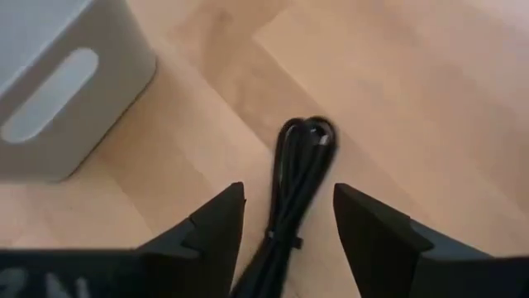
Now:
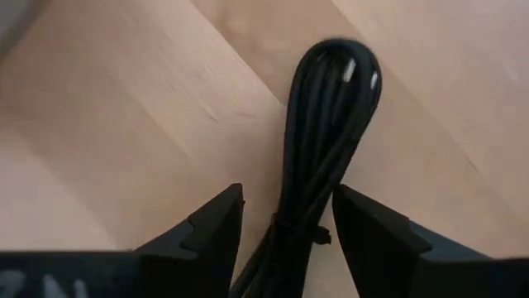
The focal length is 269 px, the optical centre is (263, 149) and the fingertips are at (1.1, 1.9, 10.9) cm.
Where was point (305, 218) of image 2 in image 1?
[283, 226]
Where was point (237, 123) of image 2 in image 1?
[247, 169]
